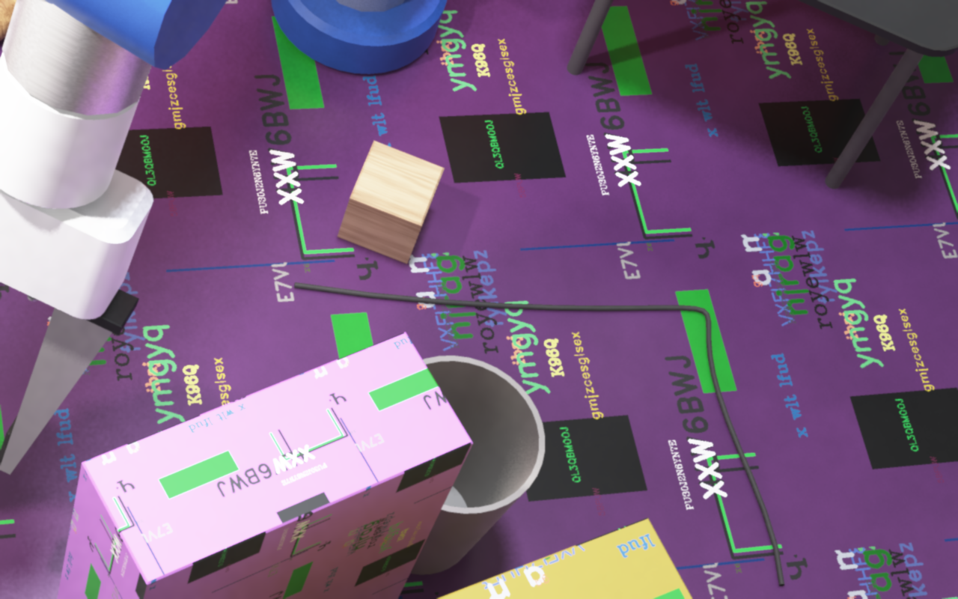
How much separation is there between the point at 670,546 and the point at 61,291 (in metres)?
0.40

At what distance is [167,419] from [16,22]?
0.34 meters

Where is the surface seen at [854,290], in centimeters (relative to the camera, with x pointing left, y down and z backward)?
(-21.8, -0.5, -136.1)

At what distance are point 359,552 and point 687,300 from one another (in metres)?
0.35

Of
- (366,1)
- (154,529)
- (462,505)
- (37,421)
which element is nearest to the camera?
(154,529)

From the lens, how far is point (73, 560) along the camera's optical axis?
3.373ft

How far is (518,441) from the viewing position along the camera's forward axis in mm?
1169

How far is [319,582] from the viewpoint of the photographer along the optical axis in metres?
1.06

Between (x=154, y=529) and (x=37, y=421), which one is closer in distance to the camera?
(x=154, y=529)

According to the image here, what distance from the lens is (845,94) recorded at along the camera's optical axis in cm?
143.5

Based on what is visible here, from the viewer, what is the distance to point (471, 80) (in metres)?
1.38

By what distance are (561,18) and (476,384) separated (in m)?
0.33

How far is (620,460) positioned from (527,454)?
0.401ft

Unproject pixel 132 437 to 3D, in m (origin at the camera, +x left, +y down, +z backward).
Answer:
(0.178, 0.071, -1.210)

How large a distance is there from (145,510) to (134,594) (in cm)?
3.6

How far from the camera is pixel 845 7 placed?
126.3cm

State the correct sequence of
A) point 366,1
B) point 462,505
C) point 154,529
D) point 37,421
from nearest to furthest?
1. point 154,529
2. point 37,421
3. point 462,505
4. point 366,1

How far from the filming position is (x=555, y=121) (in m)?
1.38

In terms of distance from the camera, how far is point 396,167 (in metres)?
1.28

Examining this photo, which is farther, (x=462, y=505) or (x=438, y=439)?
(x=462, y=505)

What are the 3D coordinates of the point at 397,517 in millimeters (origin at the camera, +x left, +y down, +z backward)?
(36, 97, -1039)

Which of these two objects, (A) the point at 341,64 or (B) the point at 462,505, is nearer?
(B) the point at 462,505

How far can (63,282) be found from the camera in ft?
3.26
